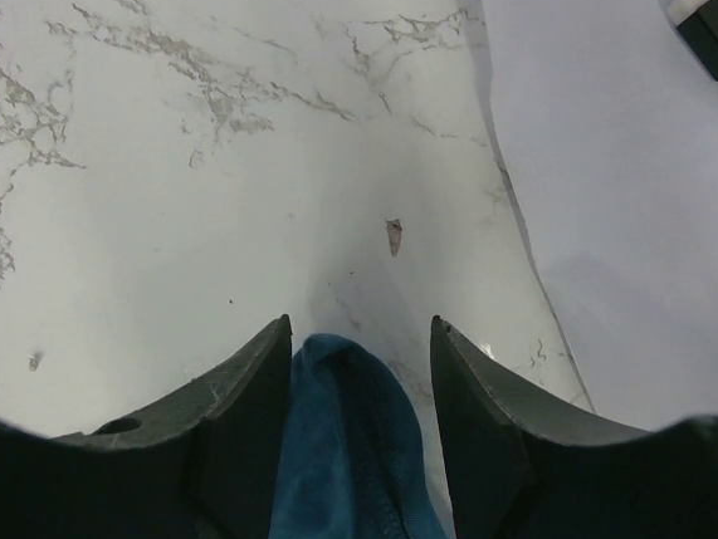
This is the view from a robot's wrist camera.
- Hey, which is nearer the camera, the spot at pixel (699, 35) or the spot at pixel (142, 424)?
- The spot at pixel (142, 424)
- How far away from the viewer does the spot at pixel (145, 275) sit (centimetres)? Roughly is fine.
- 18 centimetres
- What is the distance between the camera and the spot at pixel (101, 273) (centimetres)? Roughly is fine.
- 18 centimetres
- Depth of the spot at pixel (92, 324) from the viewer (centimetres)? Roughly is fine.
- 18 centimetres
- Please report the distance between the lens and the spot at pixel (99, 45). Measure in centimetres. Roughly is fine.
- 18 centimetres
